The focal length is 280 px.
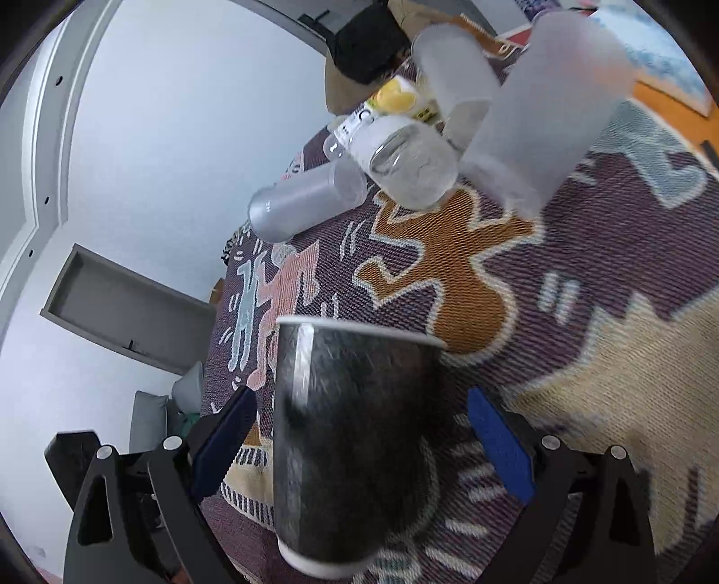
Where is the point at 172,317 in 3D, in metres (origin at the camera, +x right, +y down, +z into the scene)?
(-1.868, 0.100, 2.301)

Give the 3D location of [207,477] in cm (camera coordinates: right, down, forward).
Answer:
(-4.8, 5.4, 6.6)

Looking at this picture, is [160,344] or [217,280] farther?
[217,280]

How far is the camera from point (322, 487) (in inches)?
4.04

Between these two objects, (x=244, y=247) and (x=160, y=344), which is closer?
(x=244, y=247)

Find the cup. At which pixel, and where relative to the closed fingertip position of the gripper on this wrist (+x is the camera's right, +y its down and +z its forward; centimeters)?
(354, 444), offset (-0.3, 2.1, -2.2)

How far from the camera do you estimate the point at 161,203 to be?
5.462 feet

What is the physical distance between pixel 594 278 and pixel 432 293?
0.339 feet

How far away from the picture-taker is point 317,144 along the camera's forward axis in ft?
1.363

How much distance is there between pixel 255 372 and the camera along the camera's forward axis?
1.076 ft

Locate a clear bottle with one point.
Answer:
[404,162]

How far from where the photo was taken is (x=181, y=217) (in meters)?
1.816

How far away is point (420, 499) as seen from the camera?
127mm

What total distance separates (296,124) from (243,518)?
181.8cm

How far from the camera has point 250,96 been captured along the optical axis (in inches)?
46.58

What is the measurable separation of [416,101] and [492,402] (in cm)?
27.8

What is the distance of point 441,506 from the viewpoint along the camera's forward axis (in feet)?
0.384

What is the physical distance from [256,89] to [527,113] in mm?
1716

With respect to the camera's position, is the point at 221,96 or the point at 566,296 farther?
the point at 221,96
